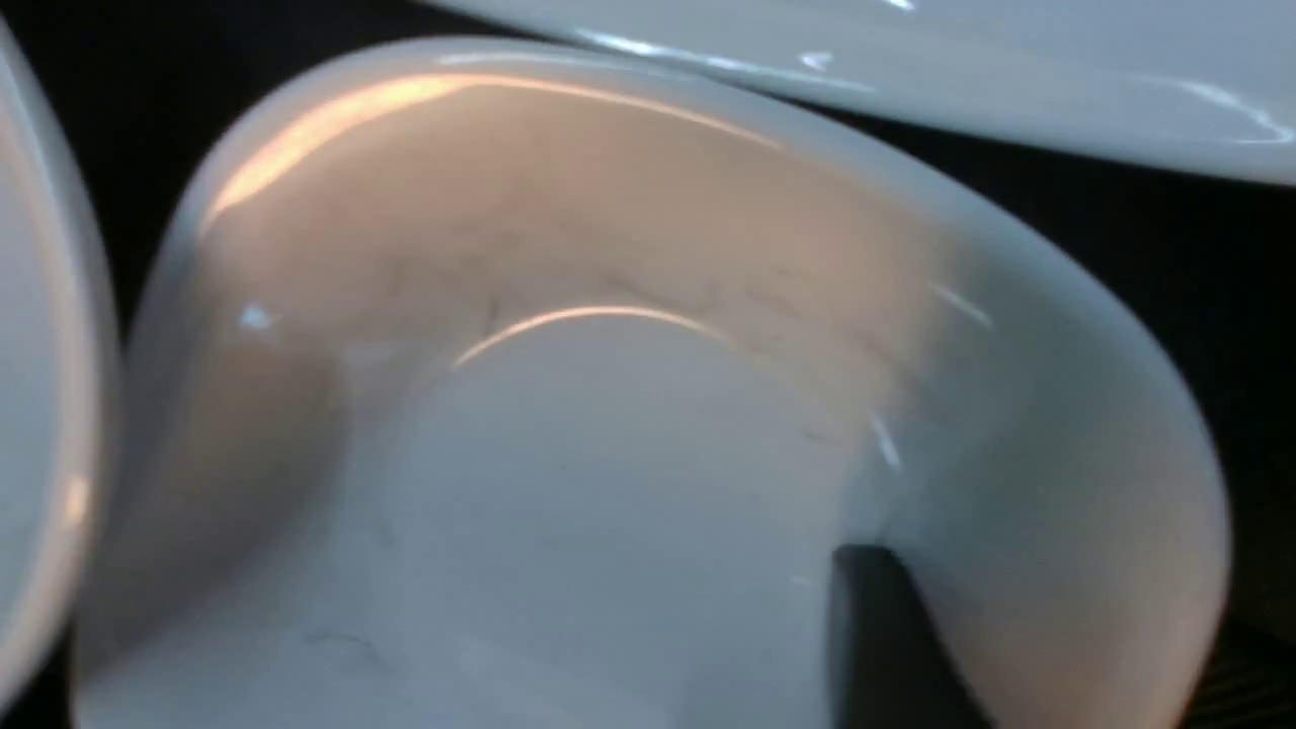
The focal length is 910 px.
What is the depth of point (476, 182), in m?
0.109
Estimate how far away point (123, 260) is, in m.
0.129
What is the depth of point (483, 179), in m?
0.108
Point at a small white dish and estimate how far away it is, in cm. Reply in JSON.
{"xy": [591, 342], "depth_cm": 11.8}
